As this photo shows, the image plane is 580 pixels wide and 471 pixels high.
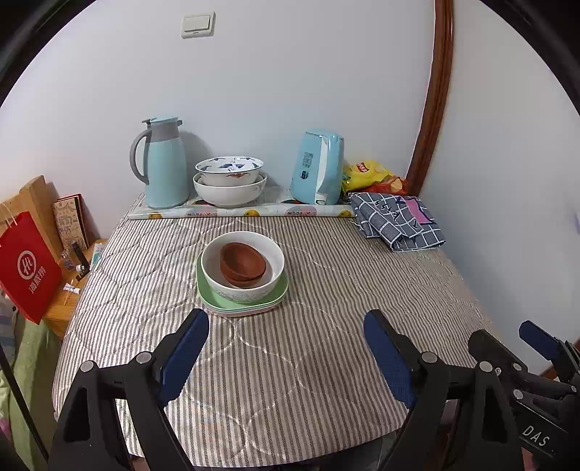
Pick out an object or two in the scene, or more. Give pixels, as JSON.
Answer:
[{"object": "red bag", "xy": [30, 268]}]

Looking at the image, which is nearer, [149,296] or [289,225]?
[149,296]

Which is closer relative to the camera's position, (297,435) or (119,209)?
(297,435)

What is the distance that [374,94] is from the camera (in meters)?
0.549

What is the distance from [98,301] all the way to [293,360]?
14.02 inches

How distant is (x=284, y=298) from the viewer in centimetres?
36.4

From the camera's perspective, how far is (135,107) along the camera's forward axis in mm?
436

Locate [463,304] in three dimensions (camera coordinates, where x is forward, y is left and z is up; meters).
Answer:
(0.386, -0.410, -0.122)

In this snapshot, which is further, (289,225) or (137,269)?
(289,225)

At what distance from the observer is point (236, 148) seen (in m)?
0.604

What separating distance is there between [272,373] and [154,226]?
42.5 cm

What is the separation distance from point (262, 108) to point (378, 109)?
0.381 metres

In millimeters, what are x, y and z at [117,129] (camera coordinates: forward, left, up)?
(456, 517, 377)

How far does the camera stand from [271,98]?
0.526 m

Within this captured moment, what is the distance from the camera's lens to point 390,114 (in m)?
0.598

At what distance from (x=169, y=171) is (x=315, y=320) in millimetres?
479

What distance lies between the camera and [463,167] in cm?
51.9

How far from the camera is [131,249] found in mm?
401
